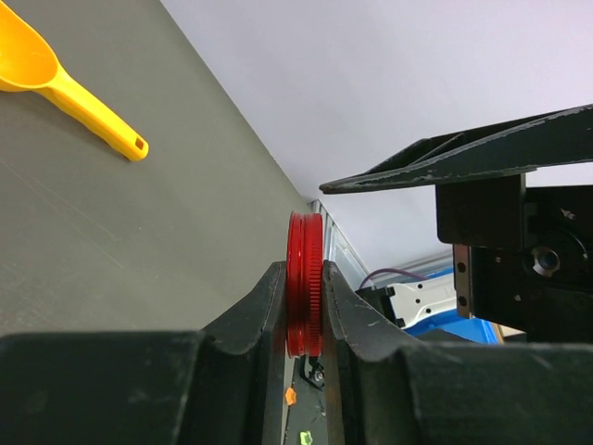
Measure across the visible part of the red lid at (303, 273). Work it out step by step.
Actual size ≈ 5.5 cm
Edge pixels: (303, 355), (304, 214)
Size in pixels = √((304 − 303)² + (355 − 214)²) = 141 px
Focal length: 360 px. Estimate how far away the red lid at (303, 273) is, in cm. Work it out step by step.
Depth = focal length × actual size ÷ size in pixels = 360 × 5.5 ÷ 141 = 14.0 cm
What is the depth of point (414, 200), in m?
0.81
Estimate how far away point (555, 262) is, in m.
0.16
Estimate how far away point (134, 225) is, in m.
0.37
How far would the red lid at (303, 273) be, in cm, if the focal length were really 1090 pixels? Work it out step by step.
Depth = focal length × actual size ÷ size in pixels = 1090 × 5.5 ÷ 141 = 42.5 cm
